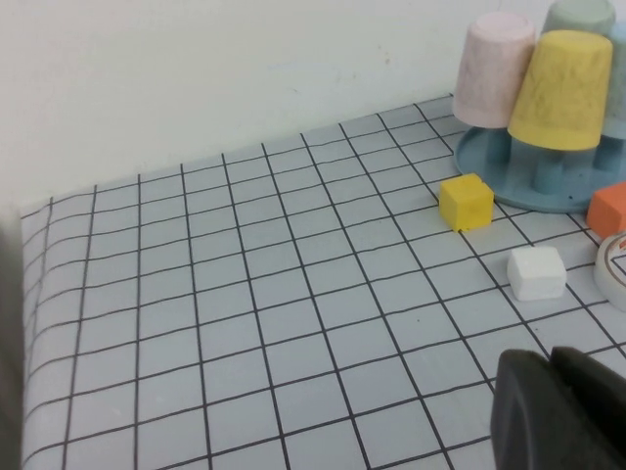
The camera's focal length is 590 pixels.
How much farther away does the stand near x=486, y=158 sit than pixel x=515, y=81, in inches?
3.6 inches
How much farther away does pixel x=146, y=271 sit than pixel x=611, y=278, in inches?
3.8 inches
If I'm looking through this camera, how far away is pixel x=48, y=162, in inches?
25.8 inches
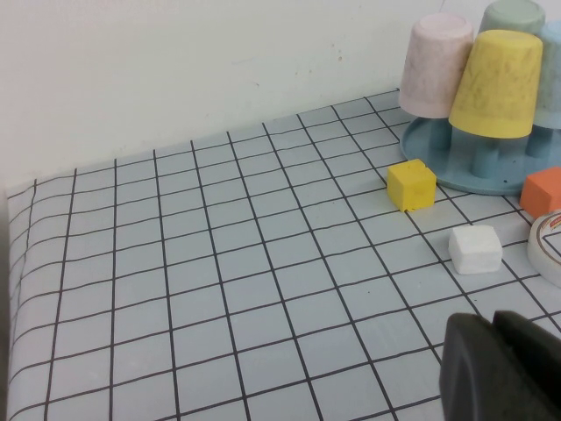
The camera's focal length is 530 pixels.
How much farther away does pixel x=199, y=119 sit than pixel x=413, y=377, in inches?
12.0 inches
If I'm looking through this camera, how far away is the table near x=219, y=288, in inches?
18.9 inches
